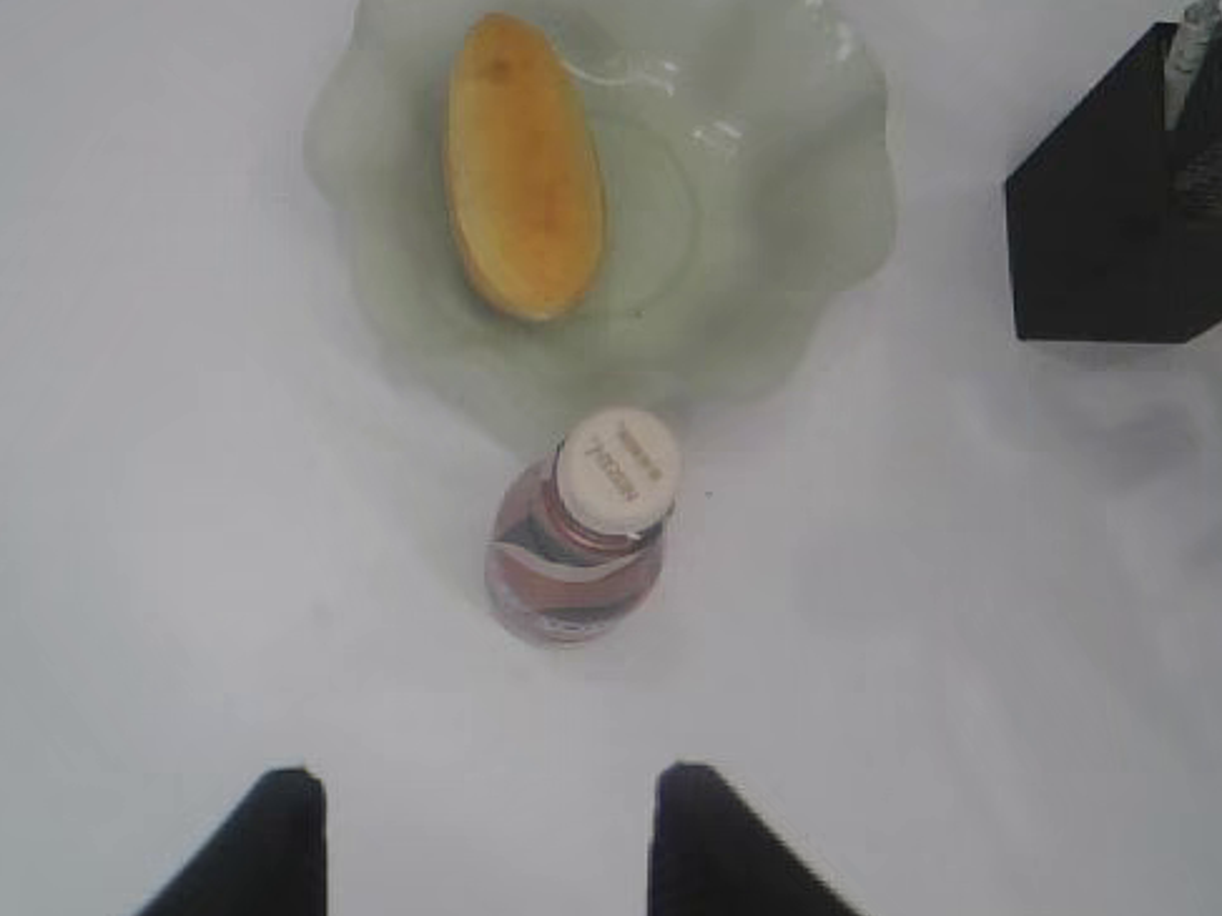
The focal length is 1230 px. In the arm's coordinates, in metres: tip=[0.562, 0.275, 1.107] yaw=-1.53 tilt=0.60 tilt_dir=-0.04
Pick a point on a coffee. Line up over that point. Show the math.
Coffee: pixel (580, 523)
Spot straight below the gripper: (426, 825)
Offset right in the picture ≈ 0.037 m
Offset up in the picture ≈ 0.080 m
Picture right, in the arm's axes = (cos(yaw), sin(yaw)) = (cos(-1.53), sin(-1.53)) = (0.041, -0.999)
Picture up, in the arm's axes = (-sin(yaw), cos(yaw)) = (0.999, 0.041)
Move = offset right · picture right + offset up · picture up = 0.037 · (0.041, -0.999) + 0.080 · (0.999, 0.041) = (0.081, -0.034) m
New position = tip + move = (0.562, 0.275) + (0.081, -0.034) = (0.643, 0.241) m
Length of the move = √(0.081² + (-0.034)²) = 0.088 m
Lined up already (within 0.02 m)? 0.088 ≥ 0.02, so no
